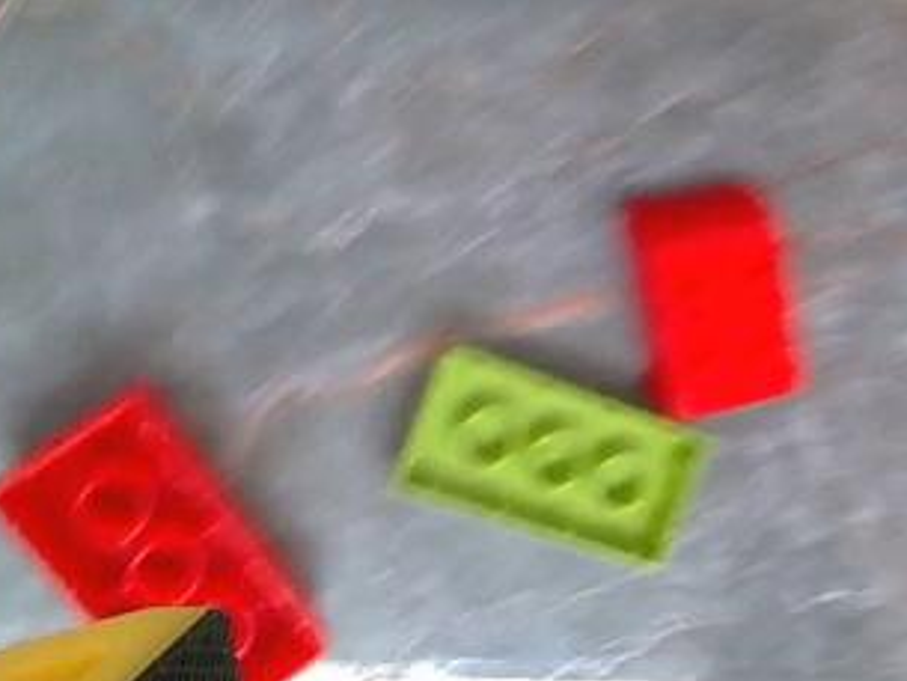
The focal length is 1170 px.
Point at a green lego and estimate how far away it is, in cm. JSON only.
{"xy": [515, 447], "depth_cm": 24.9}
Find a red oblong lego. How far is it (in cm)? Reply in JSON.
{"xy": [120, 507], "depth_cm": 21.8}
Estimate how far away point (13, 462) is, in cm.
23.1
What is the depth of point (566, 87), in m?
0.260
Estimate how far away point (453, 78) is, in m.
0.252
